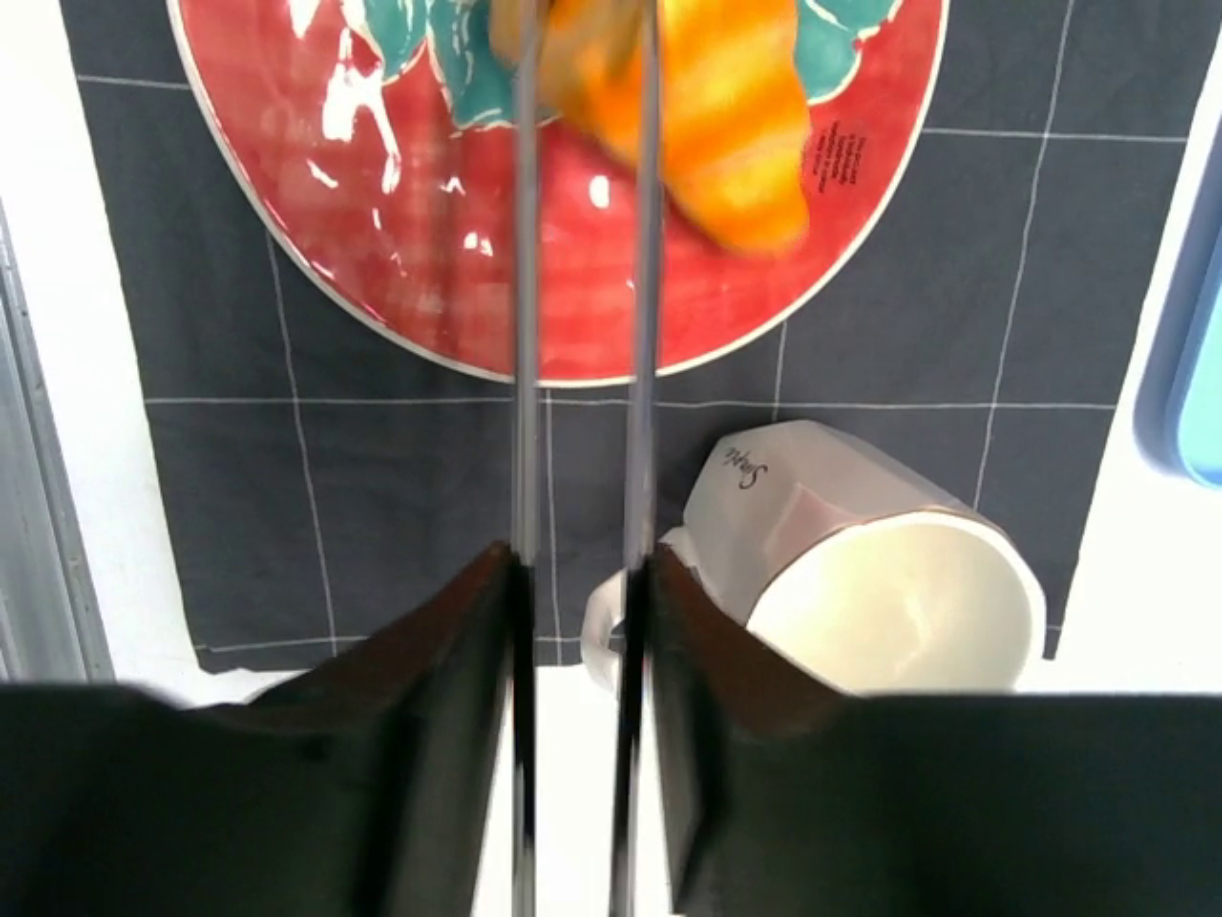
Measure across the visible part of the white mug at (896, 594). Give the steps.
Physical span: about 11.6 cm
Edge pixels: (701, 472), (1032, 679)
Apparent span = sqrt((1032 - 701)^2 + (679 - 472)^2) = 390 px
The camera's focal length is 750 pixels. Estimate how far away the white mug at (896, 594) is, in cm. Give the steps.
Distance from the camera = focal length * physical span / apparent span = 750 * 11.6 / 390 = 22.3 cm
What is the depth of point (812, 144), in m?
0.236
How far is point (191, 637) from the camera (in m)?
0.288
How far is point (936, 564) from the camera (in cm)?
20.9
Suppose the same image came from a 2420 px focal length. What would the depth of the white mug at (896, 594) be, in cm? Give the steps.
Distance from the camera = focal length * physical span / apparent span = 2420 * 11.6 / 390 = 72.0 cm
